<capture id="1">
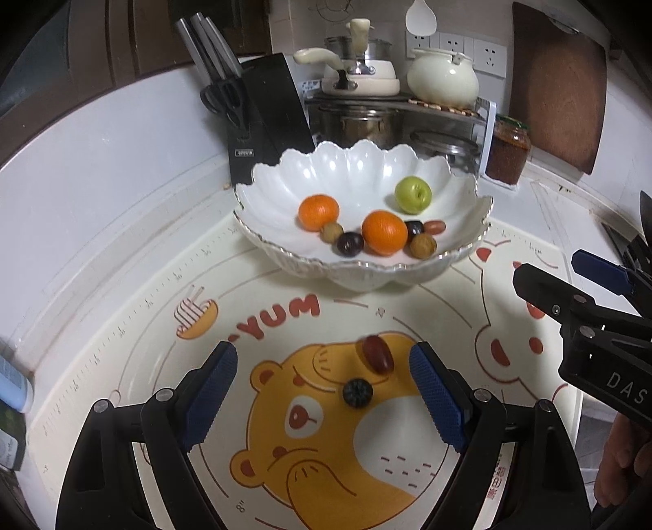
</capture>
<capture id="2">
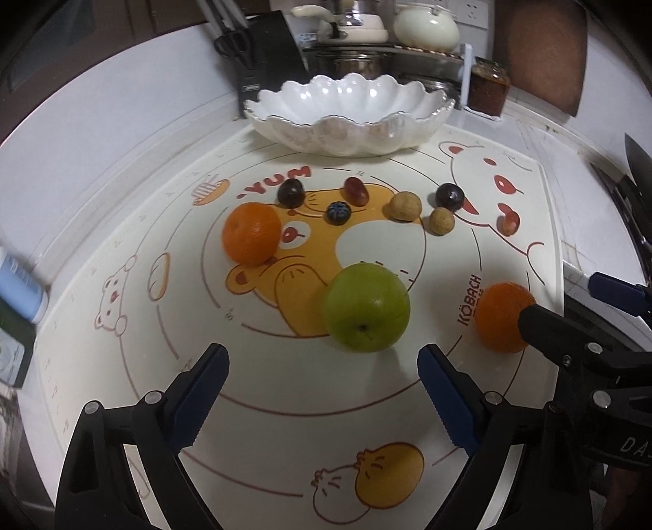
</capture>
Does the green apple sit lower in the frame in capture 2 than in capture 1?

Yes.

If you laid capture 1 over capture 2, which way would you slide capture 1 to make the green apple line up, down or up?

Down.

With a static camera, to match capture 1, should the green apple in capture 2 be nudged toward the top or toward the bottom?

Toward the top.

